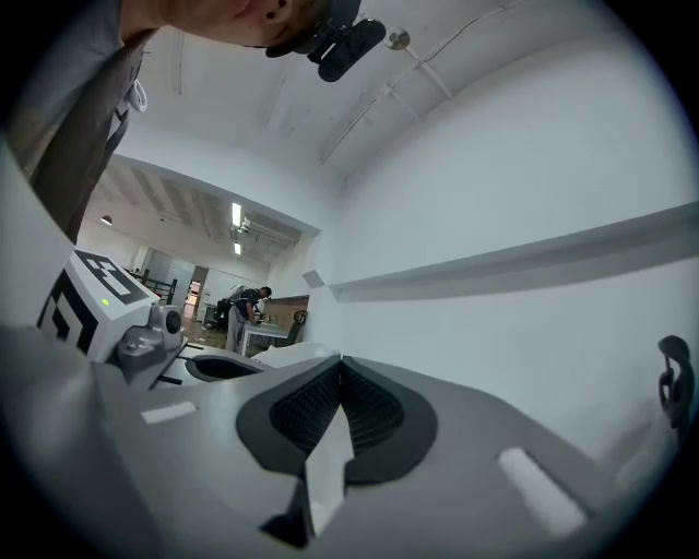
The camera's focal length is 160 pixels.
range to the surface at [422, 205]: 1.005 m
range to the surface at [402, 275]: 1.096 m
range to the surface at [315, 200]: 1.949 m
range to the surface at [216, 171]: 1.308 m
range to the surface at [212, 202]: 3.232 m
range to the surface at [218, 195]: 1.451 m
